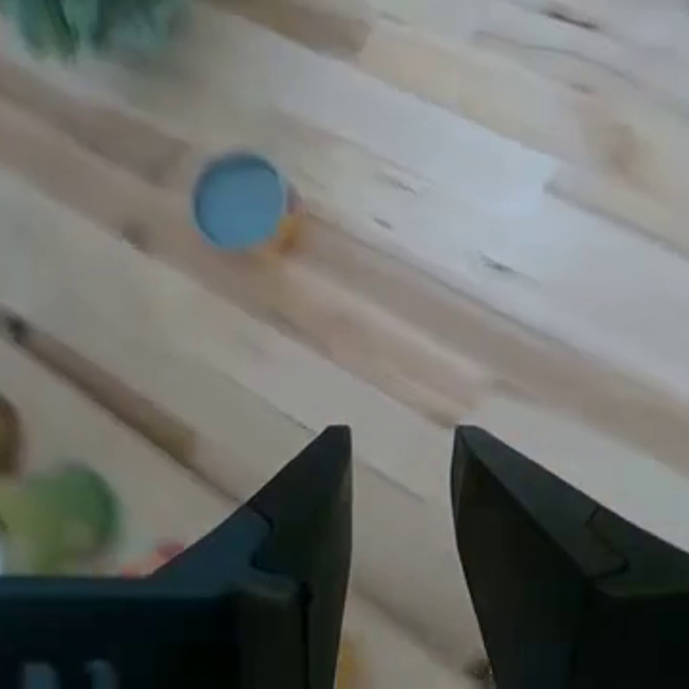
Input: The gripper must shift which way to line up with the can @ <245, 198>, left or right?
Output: left
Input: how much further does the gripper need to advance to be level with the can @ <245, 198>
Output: 31.2 cm
